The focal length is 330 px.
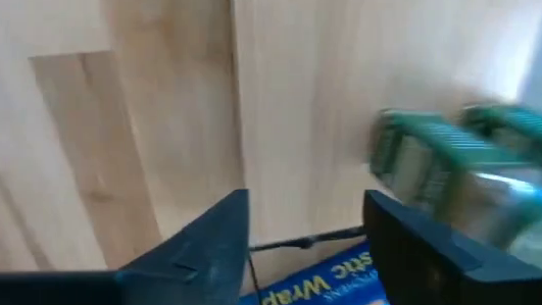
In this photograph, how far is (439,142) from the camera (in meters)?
0.16

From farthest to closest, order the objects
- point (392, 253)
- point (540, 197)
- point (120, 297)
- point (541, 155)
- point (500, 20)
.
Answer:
1. point (500, 20)
2. point (541, 155)
3. point (540, 197)
4. point (392, 253)
5. point (120, 297)

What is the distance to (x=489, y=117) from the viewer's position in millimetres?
197

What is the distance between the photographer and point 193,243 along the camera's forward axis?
0.07m

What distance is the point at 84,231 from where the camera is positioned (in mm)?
240

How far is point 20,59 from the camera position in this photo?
0.18 metres

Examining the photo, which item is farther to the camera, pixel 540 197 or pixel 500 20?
pixel 500 20

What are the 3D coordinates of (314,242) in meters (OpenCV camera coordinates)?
(0.040, 0.081, 0.301)

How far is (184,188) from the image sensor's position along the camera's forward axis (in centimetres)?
24.4

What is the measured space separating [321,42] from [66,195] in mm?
193

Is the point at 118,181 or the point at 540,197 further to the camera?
the point at 118,181

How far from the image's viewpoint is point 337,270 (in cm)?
30.2

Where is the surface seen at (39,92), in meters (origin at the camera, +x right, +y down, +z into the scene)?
(-0.134, -0.035, 0.192)

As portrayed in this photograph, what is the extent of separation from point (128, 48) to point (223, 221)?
155 millimetres

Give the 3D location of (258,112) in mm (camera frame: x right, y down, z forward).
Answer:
(-7, -22, 184)

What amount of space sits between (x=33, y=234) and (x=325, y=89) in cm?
22.1

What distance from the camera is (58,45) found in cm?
18.4

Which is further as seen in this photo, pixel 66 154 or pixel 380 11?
pixel 66 154

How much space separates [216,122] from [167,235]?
0.10 m

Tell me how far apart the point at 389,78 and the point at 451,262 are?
0.497 feet

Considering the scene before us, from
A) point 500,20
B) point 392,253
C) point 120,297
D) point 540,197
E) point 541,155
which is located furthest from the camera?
point 500,20

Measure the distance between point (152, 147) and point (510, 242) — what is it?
20.3cm

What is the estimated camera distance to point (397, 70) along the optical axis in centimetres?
19.2
